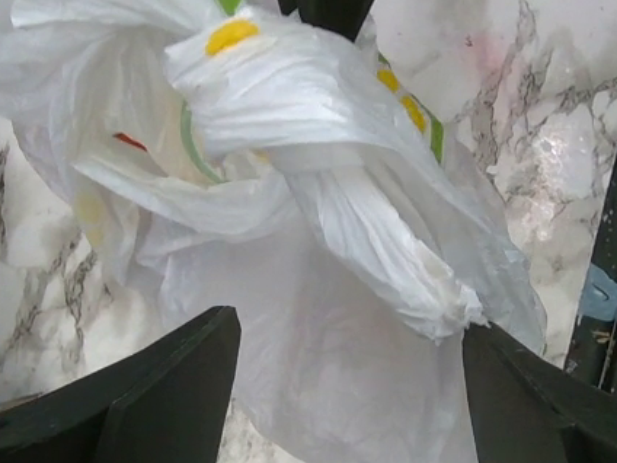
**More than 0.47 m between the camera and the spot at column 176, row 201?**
nope

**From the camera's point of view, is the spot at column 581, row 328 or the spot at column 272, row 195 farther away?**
The spot at column 581, row 328 lies farther out.

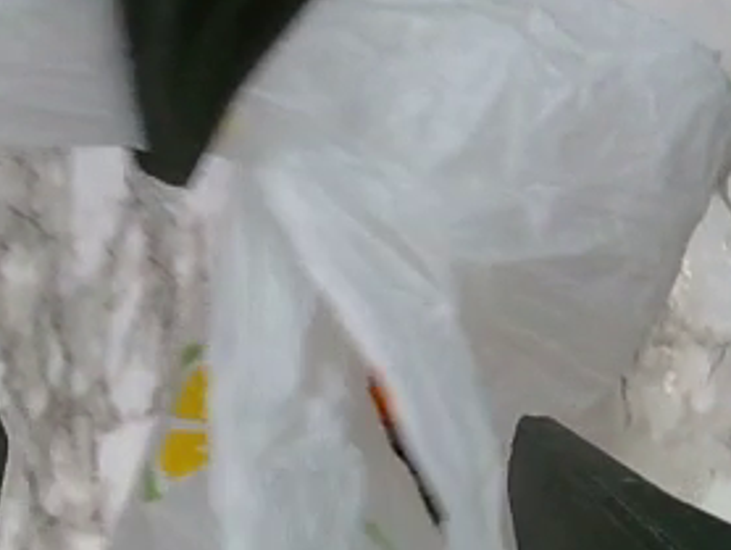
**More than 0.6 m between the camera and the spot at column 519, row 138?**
nope

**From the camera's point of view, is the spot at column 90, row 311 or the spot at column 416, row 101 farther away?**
The spot at column 90, row 311 lies farther out.

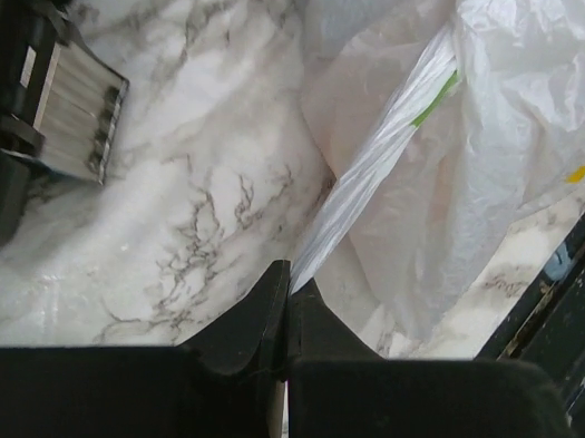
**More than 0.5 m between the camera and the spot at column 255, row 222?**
nope

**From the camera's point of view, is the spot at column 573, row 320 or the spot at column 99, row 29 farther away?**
The spot at column 573, row 320 lies farther out.

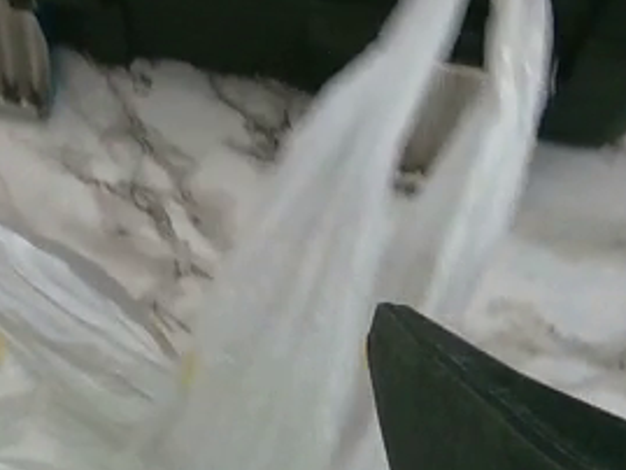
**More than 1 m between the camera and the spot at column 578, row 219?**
nope

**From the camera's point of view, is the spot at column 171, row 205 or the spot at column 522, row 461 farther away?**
The spot at column 171, row 205 lies farther out.

